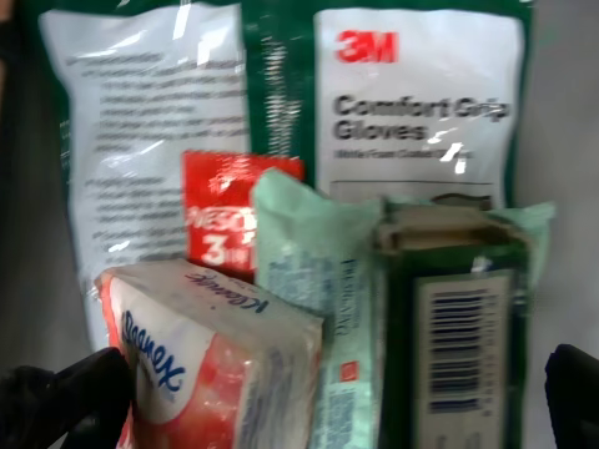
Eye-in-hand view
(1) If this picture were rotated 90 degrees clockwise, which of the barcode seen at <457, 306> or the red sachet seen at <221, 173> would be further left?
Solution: the barcode
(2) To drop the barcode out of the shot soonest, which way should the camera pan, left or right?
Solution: left
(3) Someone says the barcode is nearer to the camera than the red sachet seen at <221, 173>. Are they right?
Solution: yes
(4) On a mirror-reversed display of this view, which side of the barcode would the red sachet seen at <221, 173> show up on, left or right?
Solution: right
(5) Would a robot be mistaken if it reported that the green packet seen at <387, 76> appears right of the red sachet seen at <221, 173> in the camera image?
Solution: no
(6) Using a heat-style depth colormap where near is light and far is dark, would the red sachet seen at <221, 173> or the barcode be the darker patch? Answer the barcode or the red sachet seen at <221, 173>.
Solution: the red sachet
